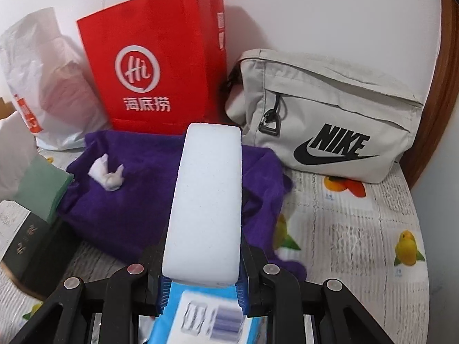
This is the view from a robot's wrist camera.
To slide the grey Nike pouch toward the white sponge block at (203, 236), which way should I push it, right or left, from the camera's view?
=> left
Should I advise someone starting from the white sponge block at (203, 236) to search to the right in the image for the grey Nike pouch?
=> yes
Sorting items by how far they are from the camera, farthest first, does the grey Nike pouch come after the white sponge block at (203, 236)?
=> no
In standard image coordinates, where y grows downward, which of the grey Nike pouch or the white sponge block at (203, 236) has the smaller y value?
=> the grey Nike pouch
If someone denied that the white sponge block at (203, 236) is nearer the camera than the grey Nike pouch, would they be wrong or right?
=> wrong
Sweeping your eyes across from the left edge, would the red paper bag at (156, 50) be seen before or after the midpoint?
=> before
